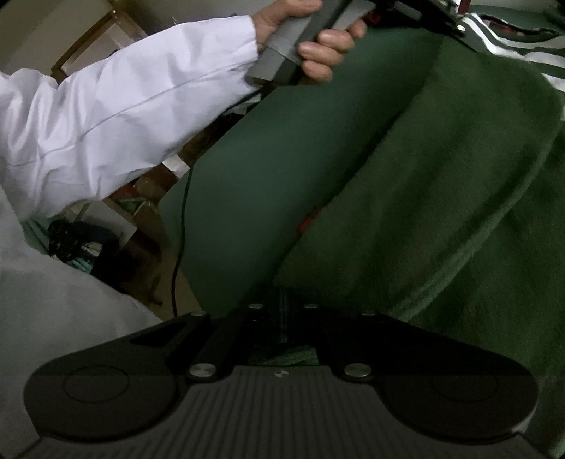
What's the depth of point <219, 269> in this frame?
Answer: 24.0 cm
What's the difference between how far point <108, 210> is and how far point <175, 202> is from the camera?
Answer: 135.7 cm
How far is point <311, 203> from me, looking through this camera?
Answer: 21.6 cm
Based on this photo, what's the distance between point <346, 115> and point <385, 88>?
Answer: 6.5 cm
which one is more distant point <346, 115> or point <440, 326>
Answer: Point <346, 115>
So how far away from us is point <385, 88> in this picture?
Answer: 25.7 cm
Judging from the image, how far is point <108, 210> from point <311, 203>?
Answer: 208.4 cm
